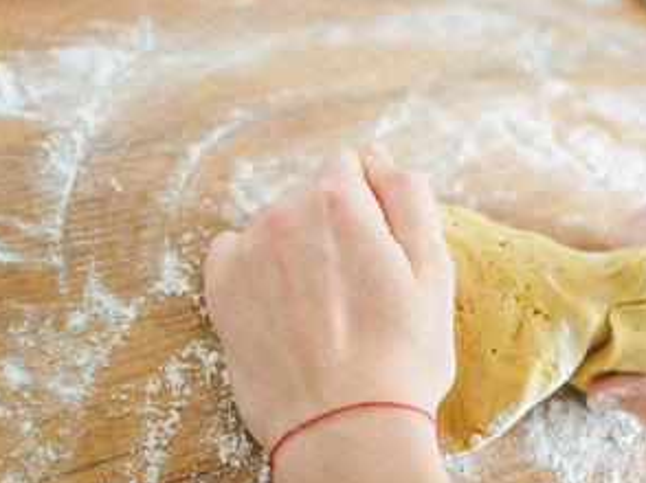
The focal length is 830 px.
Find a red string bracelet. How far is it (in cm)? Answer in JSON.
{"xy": [346, 411], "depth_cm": 29.4}
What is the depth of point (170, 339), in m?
0.369
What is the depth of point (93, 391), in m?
0.347
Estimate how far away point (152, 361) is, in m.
0.362
